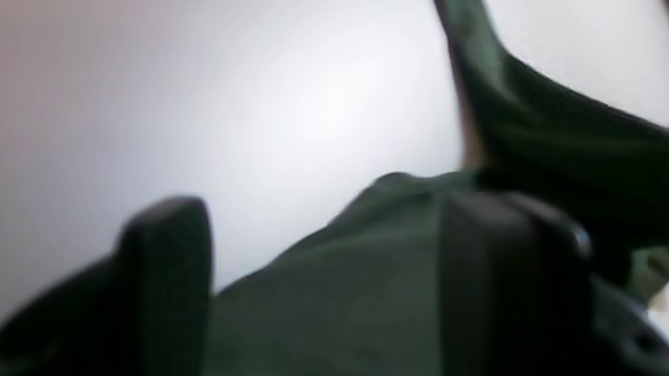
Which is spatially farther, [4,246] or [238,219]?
[238,219]

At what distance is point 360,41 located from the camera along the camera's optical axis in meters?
0.400

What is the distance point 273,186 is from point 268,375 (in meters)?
0.086

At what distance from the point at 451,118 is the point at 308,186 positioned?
0.161 meters

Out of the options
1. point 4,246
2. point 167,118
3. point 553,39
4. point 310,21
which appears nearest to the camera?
point 4,246

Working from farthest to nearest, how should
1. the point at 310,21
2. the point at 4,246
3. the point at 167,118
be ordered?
the point at 310,21
the point at 167,118
the point at 4,246

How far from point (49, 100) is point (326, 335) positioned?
5.16 inches

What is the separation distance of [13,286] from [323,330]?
119mm

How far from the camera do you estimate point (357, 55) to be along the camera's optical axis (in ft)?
1.281

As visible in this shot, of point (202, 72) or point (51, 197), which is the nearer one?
point (51, 197)

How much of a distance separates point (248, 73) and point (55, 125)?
4.14 inches

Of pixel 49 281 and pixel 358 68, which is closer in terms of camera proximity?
pixel 49 281

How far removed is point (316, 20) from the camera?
1.233ft

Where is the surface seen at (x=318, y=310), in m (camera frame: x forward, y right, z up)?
(0.272, -0.006, -0.050)

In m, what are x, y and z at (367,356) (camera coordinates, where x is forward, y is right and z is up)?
(0.276, 0.014, -0.070)

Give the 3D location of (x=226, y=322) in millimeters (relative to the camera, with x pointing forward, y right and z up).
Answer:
(240, -39, -48)

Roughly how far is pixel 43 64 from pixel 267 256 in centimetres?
10.4

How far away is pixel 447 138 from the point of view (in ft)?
1.389

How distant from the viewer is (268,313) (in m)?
0.255

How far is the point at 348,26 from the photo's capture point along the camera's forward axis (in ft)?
1.303

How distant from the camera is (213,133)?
28.2 centimetres

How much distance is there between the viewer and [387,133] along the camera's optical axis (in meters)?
0.378

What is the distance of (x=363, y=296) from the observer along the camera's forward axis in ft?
0.964
